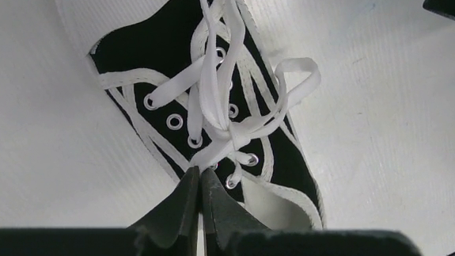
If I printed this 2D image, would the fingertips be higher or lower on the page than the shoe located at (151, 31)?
Lower.
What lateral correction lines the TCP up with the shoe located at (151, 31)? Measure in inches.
1.0 inches left.
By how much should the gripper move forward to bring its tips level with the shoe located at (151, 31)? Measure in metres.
0.061 metres.
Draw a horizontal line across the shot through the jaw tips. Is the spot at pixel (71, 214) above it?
No.
